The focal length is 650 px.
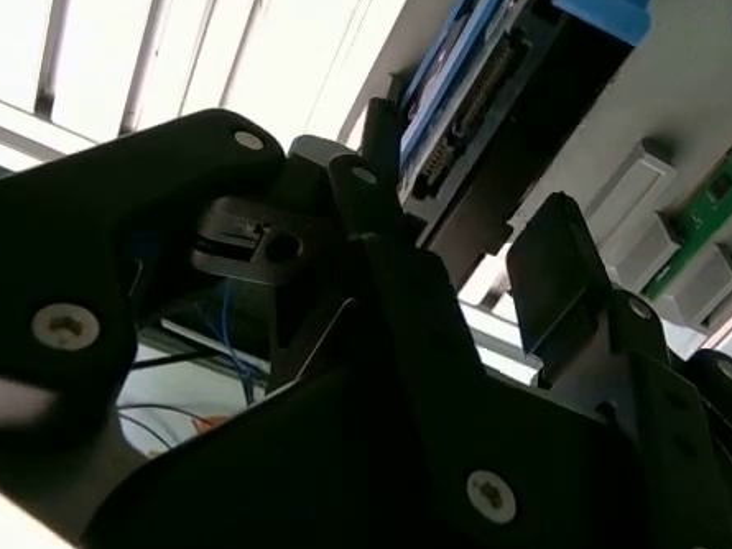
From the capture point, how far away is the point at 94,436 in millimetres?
71

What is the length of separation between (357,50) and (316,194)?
182mm

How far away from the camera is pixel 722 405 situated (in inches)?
4.31

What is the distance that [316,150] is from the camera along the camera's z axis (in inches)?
4.87

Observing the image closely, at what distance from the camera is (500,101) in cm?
12.4

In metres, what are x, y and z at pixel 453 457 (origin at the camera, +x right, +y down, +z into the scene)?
(0.009, 0.019, 0.067)

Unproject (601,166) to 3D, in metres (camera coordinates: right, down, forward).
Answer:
(0.104, -0.048, 0.278)

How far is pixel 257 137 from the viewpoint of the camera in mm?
110

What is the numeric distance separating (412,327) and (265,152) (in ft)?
0.14

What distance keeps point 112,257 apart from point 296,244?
0.04 metres

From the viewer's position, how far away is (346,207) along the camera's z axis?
105mm

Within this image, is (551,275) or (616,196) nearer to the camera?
(551,275)

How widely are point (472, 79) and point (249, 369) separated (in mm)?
1222

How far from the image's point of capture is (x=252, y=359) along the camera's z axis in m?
1.27

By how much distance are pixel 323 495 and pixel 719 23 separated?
0.824ft

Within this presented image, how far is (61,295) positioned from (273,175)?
0.05 m

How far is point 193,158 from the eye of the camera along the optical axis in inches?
3.90

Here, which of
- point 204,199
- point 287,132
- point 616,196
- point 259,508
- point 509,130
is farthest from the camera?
point 287,132

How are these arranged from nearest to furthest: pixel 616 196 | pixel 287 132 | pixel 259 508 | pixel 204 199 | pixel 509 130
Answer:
pixel 259 508 → pixel 204 199 → pixel 509 130 → pixel 616 196 → pixel 287 132

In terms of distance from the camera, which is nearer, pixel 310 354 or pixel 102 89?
pixel 310 354

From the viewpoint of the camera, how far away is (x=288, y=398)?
0.08 meters

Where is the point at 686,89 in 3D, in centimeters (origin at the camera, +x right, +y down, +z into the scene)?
(13.2, -7.6, 25.3)
